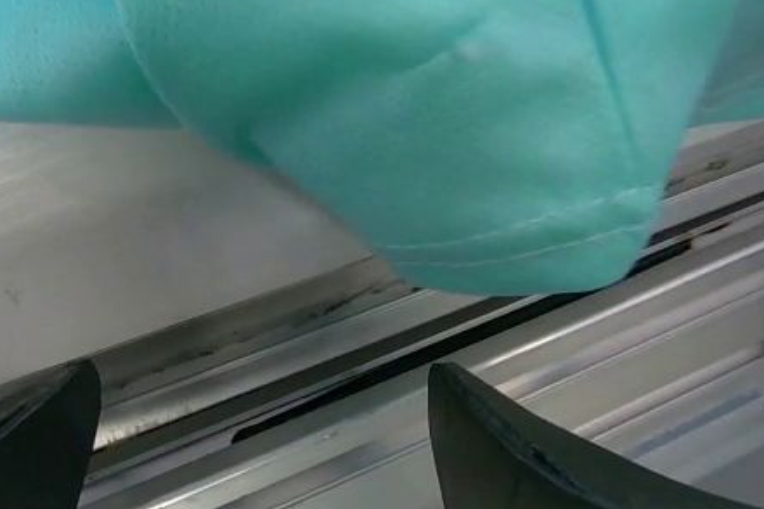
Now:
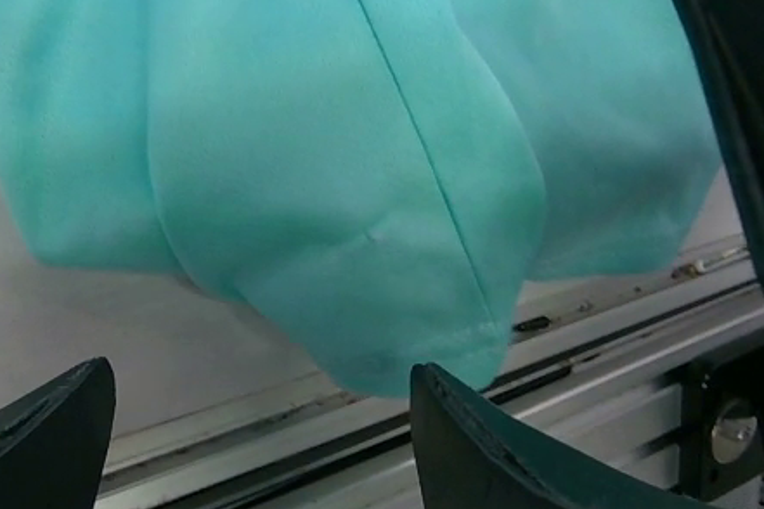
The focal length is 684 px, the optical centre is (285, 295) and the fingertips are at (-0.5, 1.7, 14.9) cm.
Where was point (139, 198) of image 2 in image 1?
[95, 11]
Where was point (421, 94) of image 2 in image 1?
out of view
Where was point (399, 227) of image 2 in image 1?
[505, 36]
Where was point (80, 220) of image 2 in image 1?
[18, 52]
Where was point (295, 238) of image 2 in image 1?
[338, 60]
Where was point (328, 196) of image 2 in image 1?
out of view
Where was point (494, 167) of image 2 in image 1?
out of view
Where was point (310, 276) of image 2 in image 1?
[365, 120]
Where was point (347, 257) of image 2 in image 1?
[421, 87]
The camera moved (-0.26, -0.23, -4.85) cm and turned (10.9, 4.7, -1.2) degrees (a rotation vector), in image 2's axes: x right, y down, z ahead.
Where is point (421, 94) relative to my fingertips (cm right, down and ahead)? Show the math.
Same point in image 1: out of view, so can't triangulate
Estimated depth ≈ 15.2 cm
Right of the camera = (x - centre x) × depth / focal length = (421 - 285) × 15.2 / 684 = 3.0 cm
Down from the camera = (y - centre y) × depth / focal length = (94 - 295) × 15.2 / 684 = -4.5 cm
From the fingertips = (right, down, depth) - fingertips = (3.0, -4.5, 15.2) - (-0.5, 1.7, 14.9) = (3.5, -6.2, 0.3) cm
Would the fingertips close on that exact spot? no
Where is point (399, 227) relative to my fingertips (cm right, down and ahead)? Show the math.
Same point in image 1: (505, 36)
Lens distortion: small
With the camera's turn undone = (505, 36) rotated by (-10.9, -4.7, 1.2) degrees = (439, 184)
Parallax in y = 184 - 227 = -43 px
Pixels from centre = 184 - 295 = -111 px
Depth = (focal length × move down - pixels from centre × move ahead) / parallax = (684 × (-0.23) - (-111) × (-4.85)) / (-43) = (-157.32 - 538.35) / (-43) = -695.67 / (-43) = 16.2 cm
Right of the camera = (x - centre x) × depth / focal length = (399 - 285) × 16.2 / 684 = 2.7 cm
Down from the camera = (y - centre y) × depth / focal length = (227 - 295) × 16.2 / 684 = -1.6 cm
From the fingertips = (right, down, depth) - fingertips = (2.7, -1.6, 16.2) - (-0.5, 1.7, 14.9) = (3.2, -3.3, 1.3) cm
Would the fingertips close on that exact spot? no
